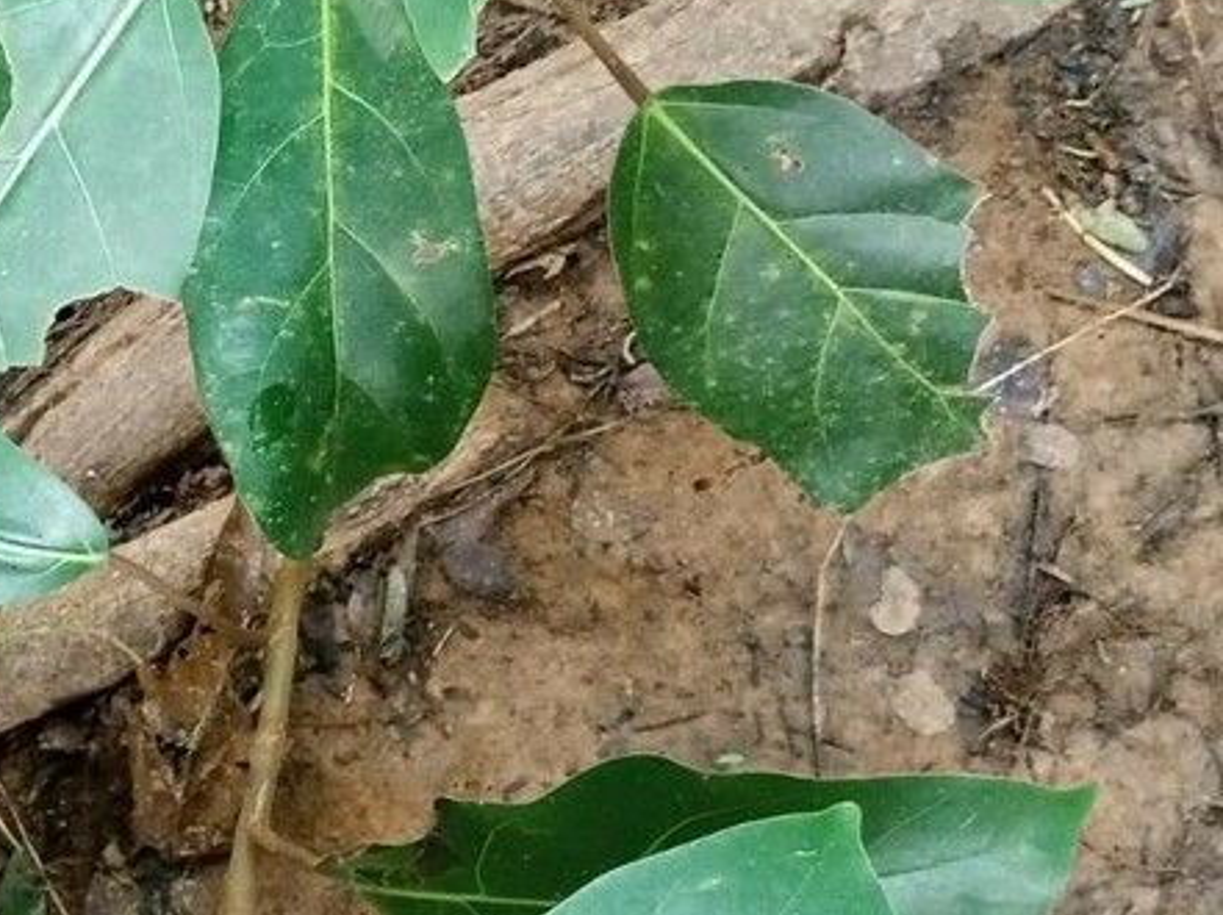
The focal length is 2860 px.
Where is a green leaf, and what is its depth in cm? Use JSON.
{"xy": [666, 802], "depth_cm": 80.0}
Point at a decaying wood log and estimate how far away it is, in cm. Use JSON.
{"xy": [547, 170], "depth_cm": 101.2}
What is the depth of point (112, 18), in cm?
74.9
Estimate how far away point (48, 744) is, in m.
1.048
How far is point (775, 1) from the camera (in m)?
1.010
